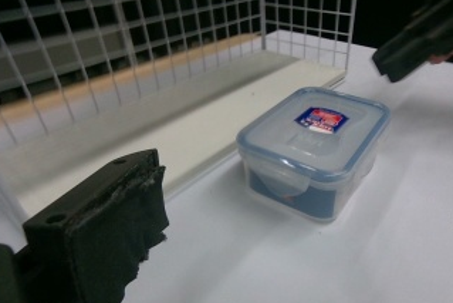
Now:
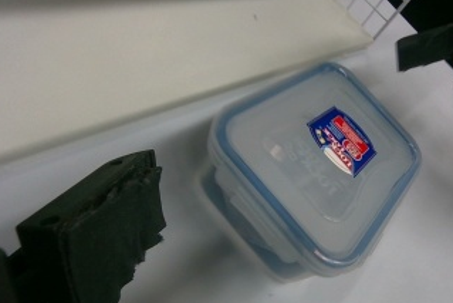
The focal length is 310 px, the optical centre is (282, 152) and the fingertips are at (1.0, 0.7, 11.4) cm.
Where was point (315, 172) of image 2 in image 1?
[306, 139]
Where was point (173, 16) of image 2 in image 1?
[203, 114]
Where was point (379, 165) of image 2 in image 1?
[355, 123]
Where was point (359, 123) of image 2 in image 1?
[332, 108]
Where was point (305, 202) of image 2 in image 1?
[304, 153]
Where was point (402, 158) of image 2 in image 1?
[373, 114]
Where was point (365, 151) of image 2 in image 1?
[340, 119]
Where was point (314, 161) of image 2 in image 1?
[304, 134]
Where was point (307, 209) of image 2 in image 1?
[306, 156]
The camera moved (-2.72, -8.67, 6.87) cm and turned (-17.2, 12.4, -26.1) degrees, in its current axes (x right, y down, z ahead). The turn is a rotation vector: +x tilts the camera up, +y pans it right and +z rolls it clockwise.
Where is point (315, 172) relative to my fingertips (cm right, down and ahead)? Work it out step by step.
In image 1: (306, 139)
Lens distortion: small
With the camera's turn undone = (306, 139) rotated by (17.2, -12.4, 26.1) degrees = (265, 42)
Parallax in y = 42 - 172 = -130 px
Pixels from centre = 42 - 152 = -110 px
Depth = (focal length × move down - pixels from centre × move ahead) / parallax = (310 × (-8.67) - (-110) × 6.87) / (-130) = (-2687.7 - (-755.7)) / (-130) = -1932 / (-130) = 14.9 cm
Right of the camera = (x - centre x) × depth / focal length = (315 - 282) × 14.9 / 310 = 1.6 cm
Down from the camera = (y - centre y) × depth / focal length = (172 - 152) × 14.9 / 310 = 1.0 cm
From the fingertips = (right, down, depth) - fingertips = (1.6, 1.0, 14.9) - (1.0, 0.7, 11.4) = (0.6, 0.3, 3.5) cm
Would the fingertips close on that exact spot? no
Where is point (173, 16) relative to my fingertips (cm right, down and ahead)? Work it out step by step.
In image 1: (203, 114)
Lens distortion: small
With the camera's turn undone = (203, 114) rotated by (17.2, -12.4, 26.1) degrees = (169, -47)
Parallax in y = -47 - 16 = -63 px
Pixels from centre = -47 - 152 = -199 px
Depth = (focal length × move down - pixels from centre × move ahead) / parallax = (310 × (-8.67) - (-199) × 6.87) / (-63) = (-2687.7 - (-1367.13)) / (-63) = -1320.57 / (-63) = 21.0 cm
Right of the camera = (x - centre x) × depth / focal length = (173 - 282) × 21.0 / 310 = -7.4 cm
Down from the camera = (y - centre y) × depth / focal length = (16 - 152) × 21.0 / 310 = -9.2 cm
From the fingertips = (right, down, depth) - fingertips = (-7.4, -9.2, 21.0) - (1.0, 0.7, 11.4) = (-8.4, -9.9, 9.6) cm
Would the fingertips close on that exact spot? no
